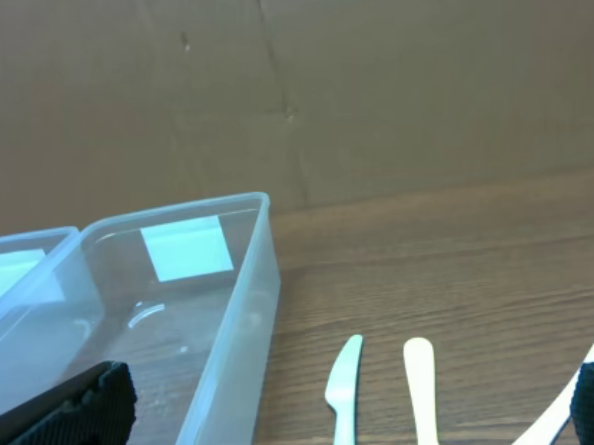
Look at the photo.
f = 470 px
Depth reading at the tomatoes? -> The camera can't see the tomatoes from here.
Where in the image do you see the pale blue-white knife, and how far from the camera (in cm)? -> x=345, y=399, 32.9 centimetres
